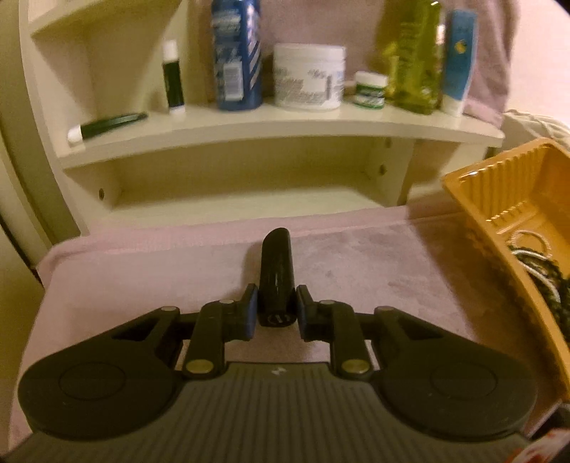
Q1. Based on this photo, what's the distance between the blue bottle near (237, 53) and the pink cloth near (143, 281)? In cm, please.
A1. approx. 18.6 centimetres

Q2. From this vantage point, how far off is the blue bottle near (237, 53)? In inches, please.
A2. approx. 6.8 inches

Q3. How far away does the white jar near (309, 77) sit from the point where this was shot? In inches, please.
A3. approx. 7.2 inches

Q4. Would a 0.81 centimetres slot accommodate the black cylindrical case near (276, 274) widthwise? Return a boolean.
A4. false

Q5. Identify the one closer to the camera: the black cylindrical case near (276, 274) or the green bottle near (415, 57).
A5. the black cylindrical case

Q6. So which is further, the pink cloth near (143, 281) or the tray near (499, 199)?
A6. the tray

